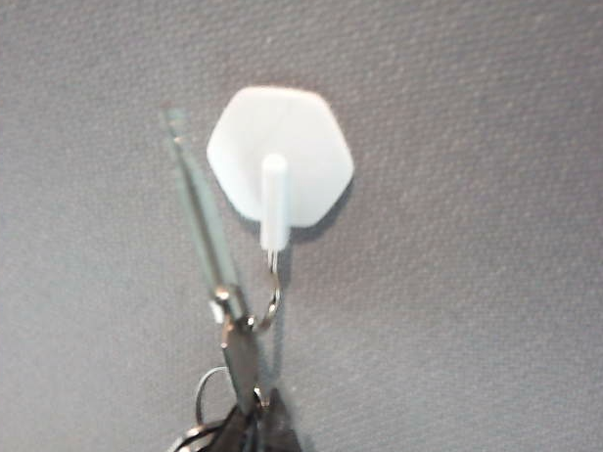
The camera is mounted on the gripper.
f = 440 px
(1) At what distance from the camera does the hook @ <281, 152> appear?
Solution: About 96 millimeters from the camera.
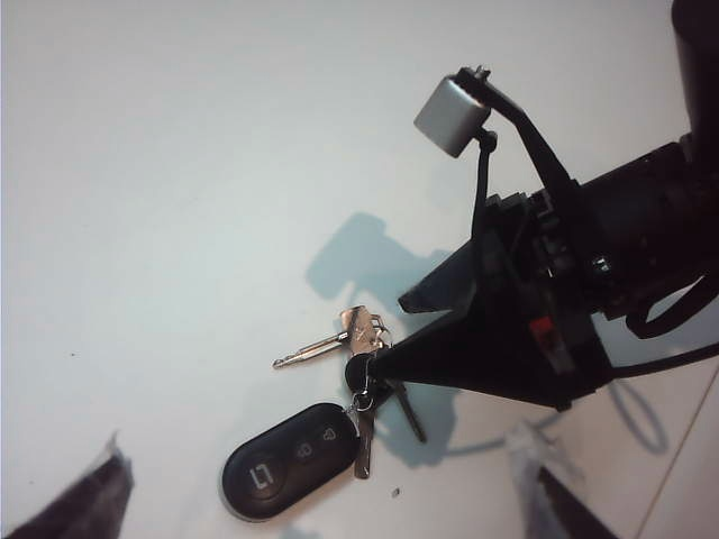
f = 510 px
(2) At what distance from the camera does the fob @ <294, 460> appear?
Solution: About 239 millimeters from the camera.
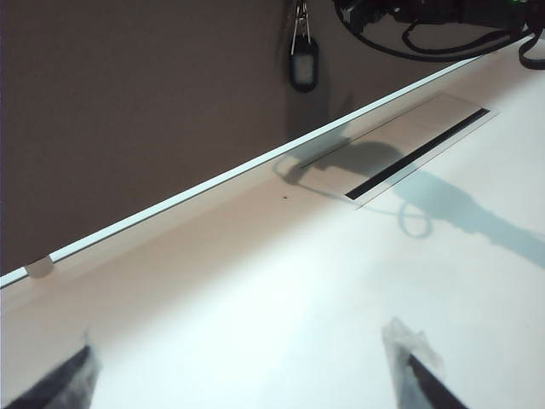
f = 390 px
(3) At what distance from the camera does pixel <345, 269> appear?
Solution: About 390 millimeters from the camera.
